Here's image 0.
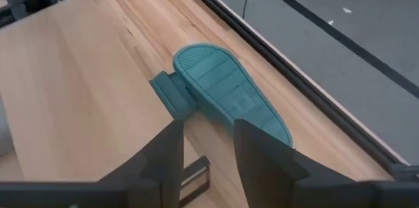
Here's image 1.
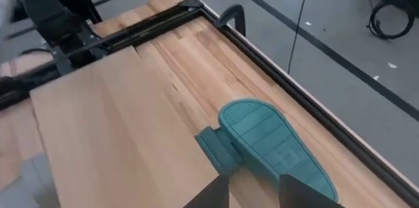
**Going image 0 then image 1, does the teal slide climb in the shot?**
No.

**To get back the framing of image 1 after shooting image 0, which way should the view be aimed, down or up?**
Up.

